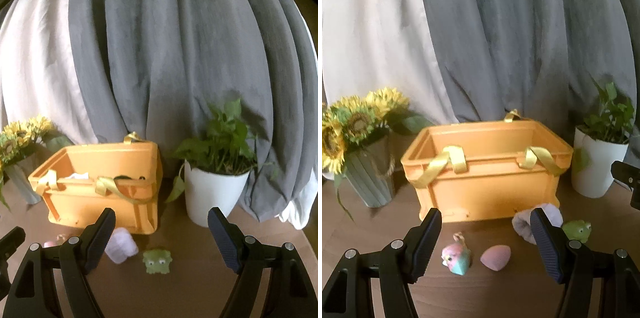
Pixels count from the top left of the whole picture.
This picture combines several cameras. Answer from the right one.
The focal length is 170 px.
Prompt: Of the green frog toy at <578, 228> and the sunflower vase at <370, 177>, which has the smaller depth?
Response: The green frog toy.

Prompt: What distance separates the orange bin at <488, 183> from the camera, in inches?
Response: 11.4 in.

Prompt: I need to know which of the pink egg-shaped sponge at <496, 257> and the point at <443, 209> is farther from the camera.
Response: The point at <443, 209>.

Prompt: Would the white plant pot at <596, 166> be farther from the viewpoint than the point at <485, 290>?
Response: Yep.

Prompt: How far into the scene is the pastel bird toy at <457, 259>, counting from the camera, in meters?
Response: 0.211 m.

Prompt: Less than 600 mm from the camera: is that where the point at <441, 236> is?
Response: Yep.

